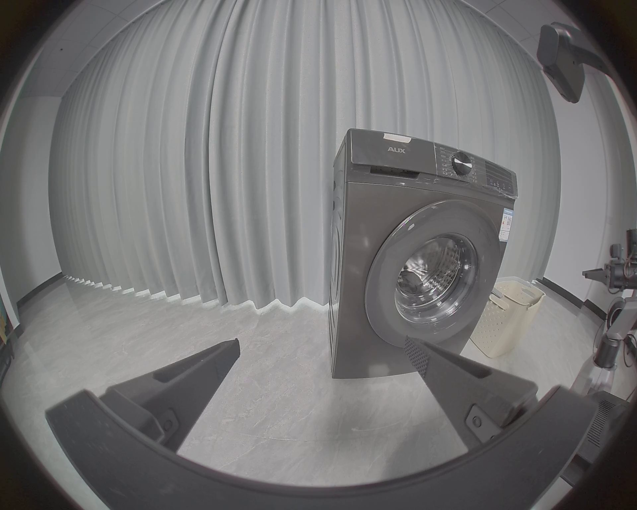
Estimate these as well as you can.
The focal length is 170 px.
Between the spot at (464, 305) and the spot at (371, 177), which is at greater depth?
[A] the spot at (371, 177) [B] the spot at (464, 305)
[B] the spot at (464, 305)
Depth reading at the spot at (270, 195)?
[A] 0.394 m [B] 0.864 m [C] 0.180 m
[B] 0.864 m
Depth estimate for the spot at (370, 328), please.
[A] 0.497 m [B] 0.868 m [C] 2.648 m [D] 1.516 m
[A] 0.497 m
When you look at this photo, can you tell me which of the two, the spot at (417, 163) or the spot at (430, 138), is positioned farther away from the camera that took it?
[A] the spot at (417, 163) [B] the spot at (430, 138)
[B] the spot at (430, 138)
I'd like the distance from the camera to the spot at (248, 336).
[A] 0.828 m [B] 1.754 m [C] 1.205 m
[A] 0.828 m
